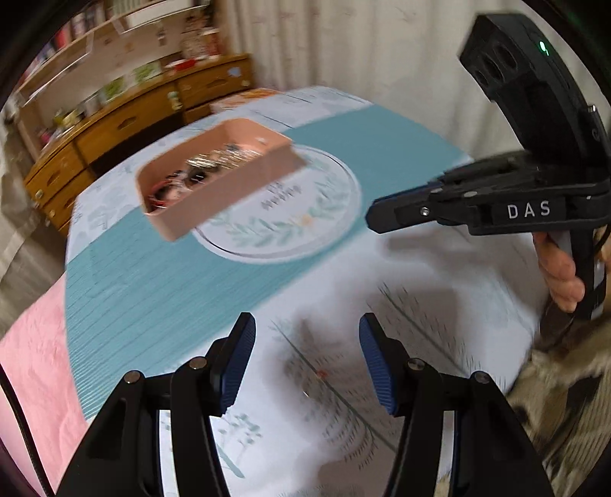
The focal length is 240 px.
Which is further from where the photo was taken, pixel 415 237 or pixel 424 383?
pixel 415 237

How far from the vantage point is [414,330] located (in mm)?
172

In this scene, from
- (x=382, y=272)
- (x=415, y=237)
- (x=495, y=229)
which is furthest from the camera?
(x=415, y=237)

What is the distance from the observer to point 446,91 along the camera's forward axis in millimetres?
335

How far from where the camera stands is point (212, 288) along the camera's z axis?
0.650ft

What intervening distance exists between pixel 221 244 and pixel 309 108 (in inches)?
13.90

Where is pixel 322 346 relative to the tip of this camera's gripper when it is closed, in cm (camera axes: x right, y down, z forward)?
(1.4, 3.1, 3.9)

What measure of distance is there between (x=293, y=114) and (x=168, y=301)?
387 millimetres

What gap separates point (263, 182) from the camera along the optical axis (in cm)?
25.9

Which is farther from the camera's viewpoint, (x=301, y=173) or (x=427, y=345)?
(x=301, y=173)

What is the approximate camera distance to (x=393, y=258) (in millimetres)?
210

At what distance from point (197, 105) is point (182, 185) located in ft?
2.83

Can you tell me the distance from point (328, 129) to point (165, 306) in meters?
0.35

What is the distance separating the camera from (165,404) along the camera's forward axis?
0.205 ft

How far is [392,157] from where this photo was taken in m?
0.30

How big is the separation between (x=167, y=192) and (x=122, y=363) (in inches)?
8.68

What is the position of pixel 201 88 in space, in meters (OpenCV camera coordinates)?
(-0.433, -0.723, 0.726)

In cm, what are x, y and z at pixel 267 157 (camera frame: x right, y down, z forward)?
(-4.0, -11.1, 23.6)

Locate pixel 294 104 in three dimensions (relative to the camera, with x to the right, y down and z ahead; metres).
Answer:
(-0.021, -0.326, 0.419)

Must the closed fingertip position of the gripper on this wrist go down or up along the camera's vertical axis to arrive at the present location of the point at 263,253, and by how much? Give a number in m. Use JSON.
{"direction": "up", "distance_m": 0.040}

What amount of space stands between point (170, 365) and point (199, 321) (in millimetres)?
48

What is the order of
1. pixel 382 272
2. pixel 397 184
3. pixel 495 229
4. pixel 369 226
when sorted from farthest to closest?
1. pixel 397 184
2. pixel 382 272
3. pixel 369 226
4. pixel 495 229

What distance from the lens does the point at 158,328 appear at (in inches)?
6.94

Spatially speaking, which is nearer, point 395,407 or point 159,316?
point 395,407

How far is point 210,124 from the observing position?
390 mm

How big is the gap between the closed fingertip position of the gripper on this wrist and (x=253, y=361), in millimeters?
67

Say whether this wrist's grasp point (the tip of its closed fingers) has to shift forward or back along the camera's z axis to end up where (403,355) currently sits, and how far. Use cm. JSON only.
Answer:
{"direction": "back", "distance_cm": 4.9}
